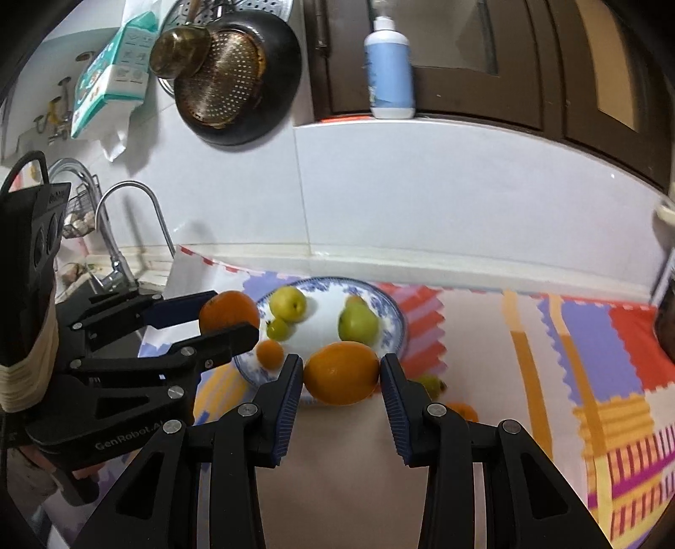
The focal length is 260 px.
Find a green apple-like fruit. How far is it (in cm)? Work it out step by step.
Position in the image: (287, 302)
Edge pixels: (271, 297), (305, 310)
Span in the image = √((305 - 271)² + (310 - 297)²) = 36 px
Physical span ≈ 4.7 cm
Depth = focal length · physical span / span in the image = 260 · 4.7 / 36 = 33.9 cm
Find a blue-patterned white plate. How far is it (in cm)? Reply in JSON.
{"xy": [327, 294], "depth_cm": 37.9}
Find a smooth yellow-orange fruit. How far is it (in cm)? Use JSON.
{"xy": [343, 372], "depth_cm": 11.0}
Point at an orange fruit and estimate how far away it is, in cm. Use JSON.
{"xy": [226, 309], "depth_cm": 15.0}
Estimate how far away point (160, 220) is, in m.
0.333
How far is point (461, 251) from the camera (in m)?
0.341
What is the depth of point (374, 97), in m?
0.261
